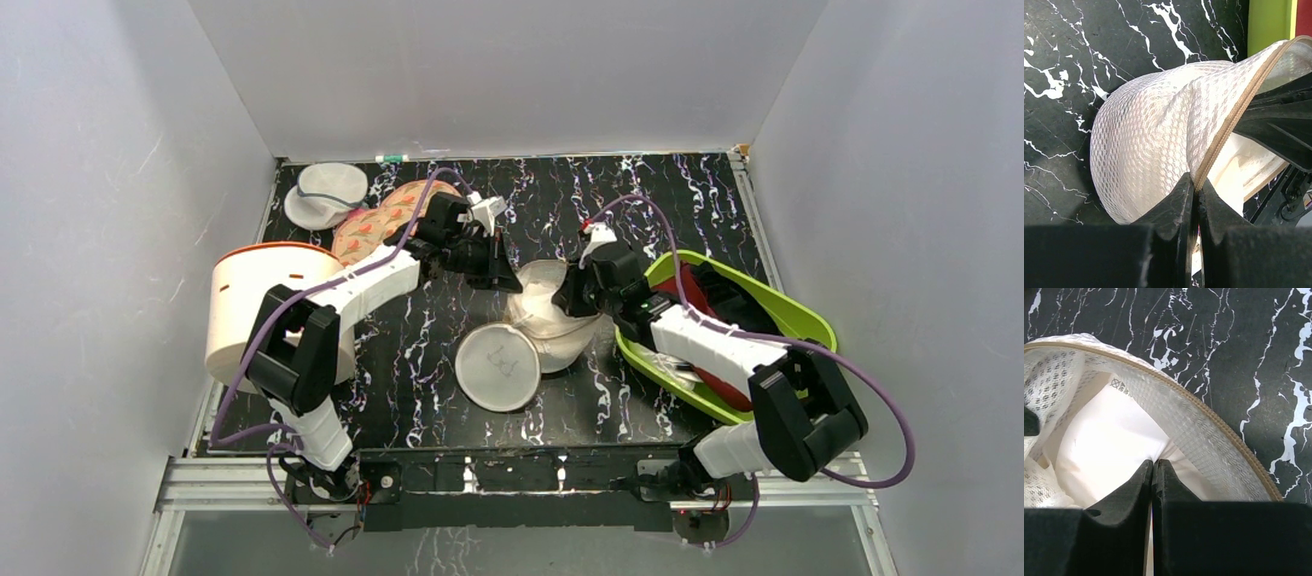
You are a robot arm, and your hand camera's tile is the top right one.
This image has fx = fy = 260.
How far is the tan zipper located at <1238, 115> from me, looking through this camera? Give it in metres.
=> 0.120
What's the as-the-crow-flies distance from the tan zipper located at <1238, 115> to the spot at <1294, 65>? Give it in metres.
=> 0.093
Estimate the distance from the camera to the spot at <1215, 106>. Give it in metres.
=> 0.126
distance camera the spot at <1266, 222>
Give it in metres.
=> 0.431
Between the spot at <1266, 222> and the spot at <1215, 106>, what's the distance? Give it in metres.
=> 0.372
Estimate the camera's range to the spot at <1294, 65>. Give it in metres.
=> 0.178
